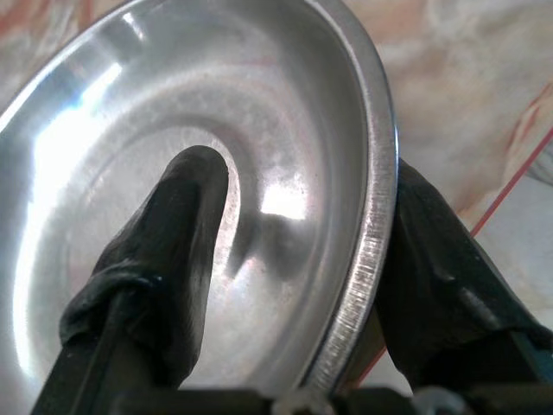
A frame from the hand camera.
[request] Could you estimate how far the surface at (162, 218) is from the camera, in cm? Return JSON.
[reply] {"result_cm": 6.3}
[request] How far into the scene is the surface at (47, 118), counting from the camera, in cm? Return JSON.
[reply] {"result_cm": 18.1}
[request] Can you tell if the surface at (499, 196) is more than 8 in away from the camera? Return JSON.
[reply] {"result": false}
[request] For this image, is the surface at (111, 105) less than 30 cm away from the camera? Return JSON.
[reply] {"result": true}
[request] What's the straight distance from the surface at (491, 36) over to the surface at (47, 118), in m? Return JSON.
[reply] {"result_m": 0.207}
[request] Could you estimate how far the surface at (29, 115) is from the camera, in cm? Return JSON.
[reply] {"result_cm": 17.9}
